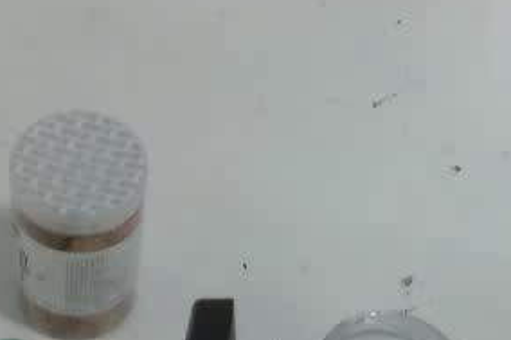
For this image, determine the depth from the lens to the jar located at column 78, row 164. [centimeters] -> 51.2 cm
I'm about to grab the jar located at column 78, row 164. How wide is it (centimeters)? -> 5.9 cm
